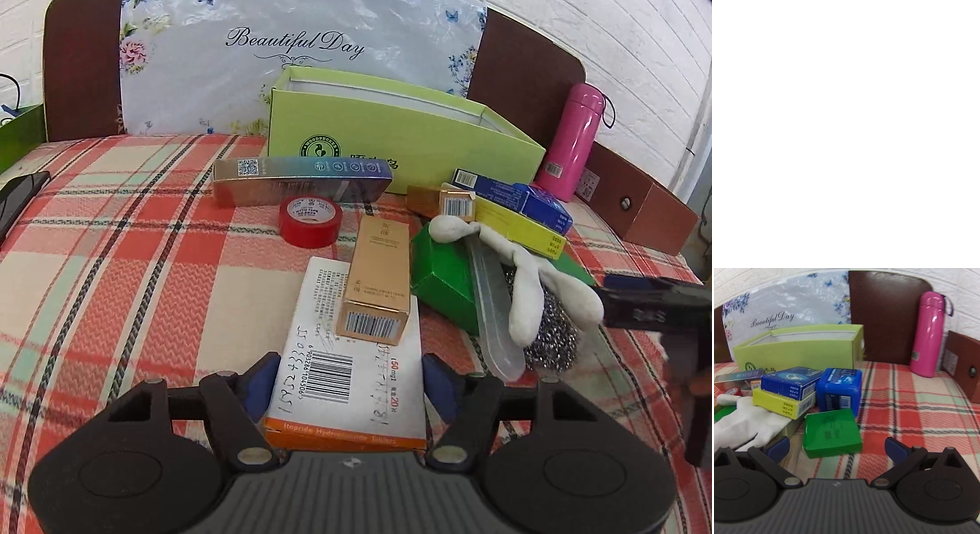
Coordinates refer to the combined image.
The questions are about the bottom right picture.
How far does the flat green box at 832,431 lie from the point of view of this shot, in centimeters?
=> 17.1 centimeters.
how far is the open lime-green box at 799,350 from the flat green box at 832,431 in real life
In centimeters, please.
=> 15.4 centimeters.
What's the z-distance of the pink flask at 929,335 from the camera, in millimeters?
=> 268 millimeters.
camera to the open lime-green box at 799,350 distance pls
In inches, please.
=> 9.5 inches.
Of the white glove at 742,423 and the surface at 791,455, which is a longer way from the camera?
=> The surface at 791,455.
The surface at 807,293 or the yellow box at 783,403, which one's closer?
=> The yellow box at 783,403.
